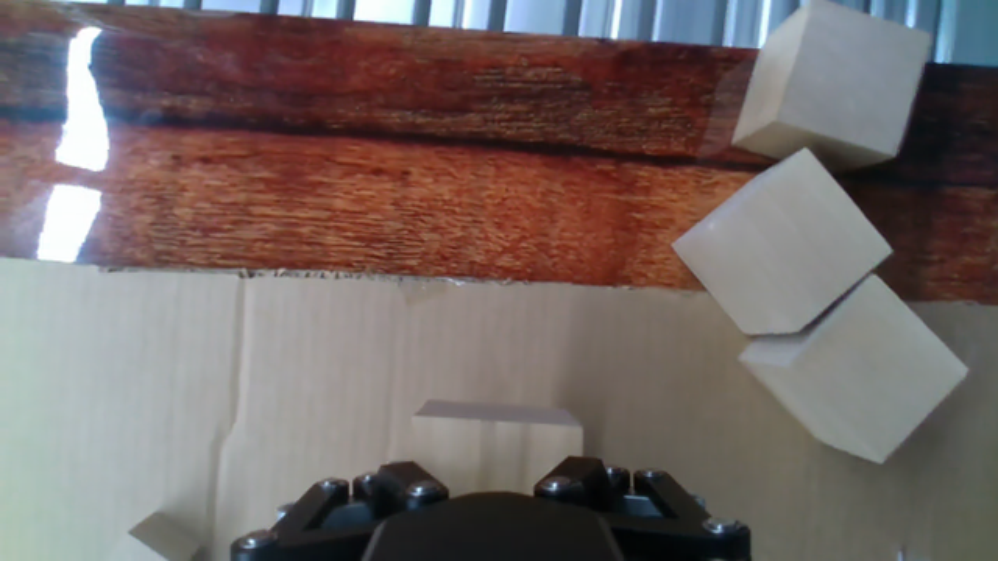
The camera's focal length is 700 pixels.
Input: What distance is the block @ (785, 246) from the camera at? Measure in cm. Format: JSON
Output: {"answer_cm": 31.9}
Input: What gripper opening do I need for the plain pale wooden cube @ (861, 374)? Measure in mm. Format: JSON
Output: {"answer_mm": 76}
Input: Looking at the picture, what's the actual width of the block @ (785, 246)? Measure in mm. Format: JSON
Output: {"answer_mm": 79}
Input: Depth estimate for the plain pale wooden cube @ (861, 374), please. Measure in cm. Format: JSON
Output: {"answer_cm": 31.6}
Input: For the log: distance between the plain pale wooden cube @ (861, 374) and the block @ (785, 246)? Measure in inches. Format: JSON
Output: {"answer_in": 2.6}
